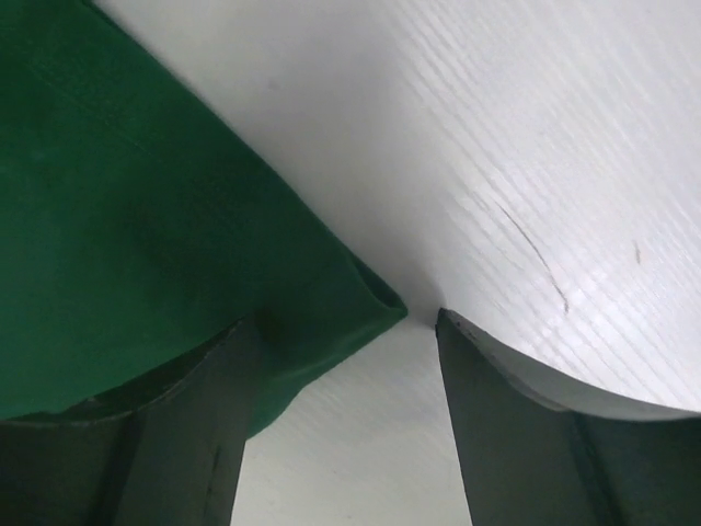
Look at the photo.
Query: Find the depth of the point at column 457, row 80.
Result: From where the picture was taken, the point at column 457, row 80 is about 4.8 in away.
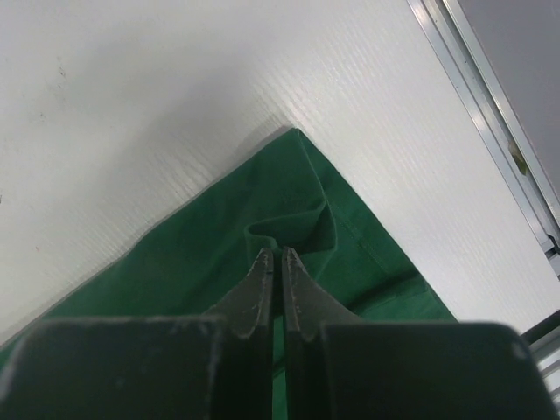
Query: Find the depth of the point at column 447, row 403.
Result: From where the picture was taken, the point at column 447, row 403 is about 1.1 in away.
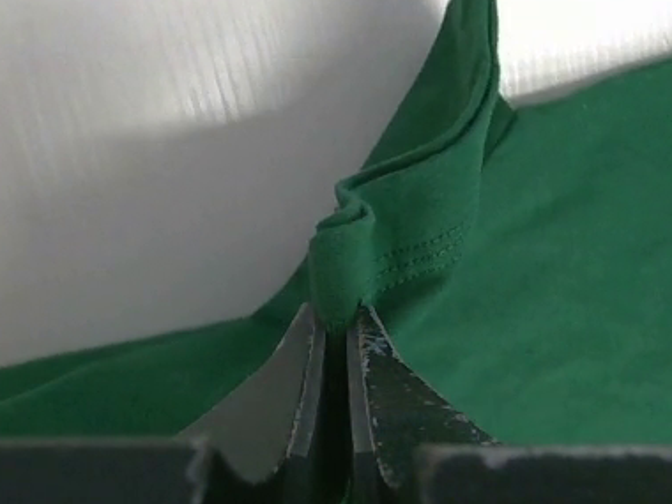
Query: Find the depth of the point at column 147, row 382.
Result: From where the picture was taken, the point at column 147, row 382 is about 8.6 in away.
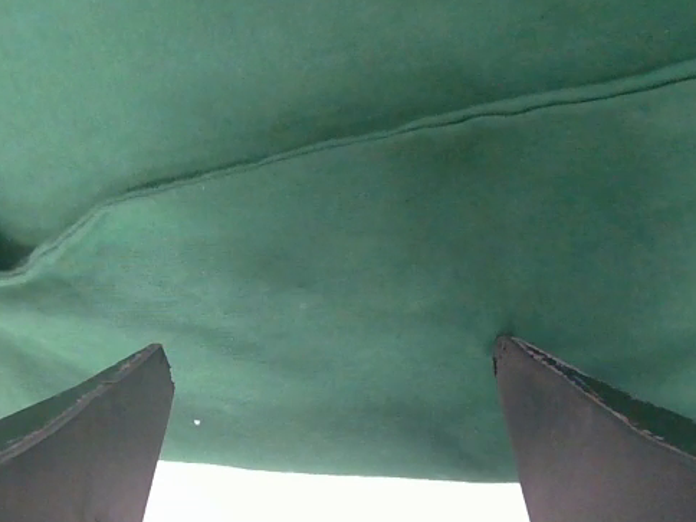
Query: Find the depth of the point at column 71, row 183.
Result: From where the picture was taken, the point at column 71, row 183 is about 7.7 in away.
